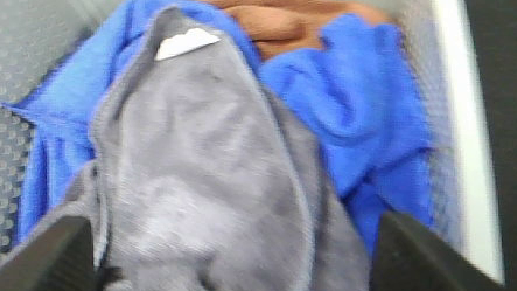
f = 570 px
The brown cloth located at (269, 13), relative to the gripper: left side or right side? Right
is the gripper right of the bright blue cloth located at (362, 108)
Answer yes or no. No
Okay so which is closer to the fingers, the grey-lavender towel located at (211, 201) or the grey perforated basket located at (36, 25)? The grey-lavender towel
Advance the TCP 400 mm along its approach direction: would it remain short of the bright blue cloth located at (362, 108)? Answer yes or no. No
